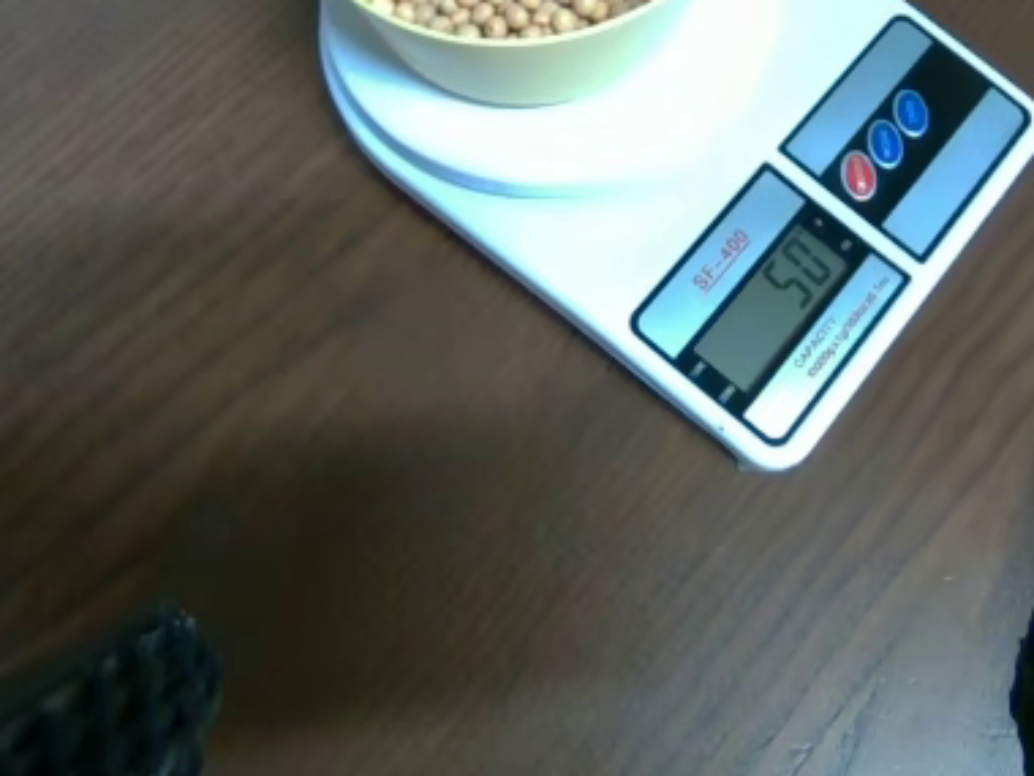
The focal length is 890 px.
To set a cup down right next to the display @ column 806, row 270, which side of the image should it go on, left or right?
Right

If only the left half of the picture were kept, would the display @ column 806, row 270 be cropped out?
Yes

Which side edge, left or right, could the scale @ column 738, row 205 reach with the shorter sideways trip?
Right

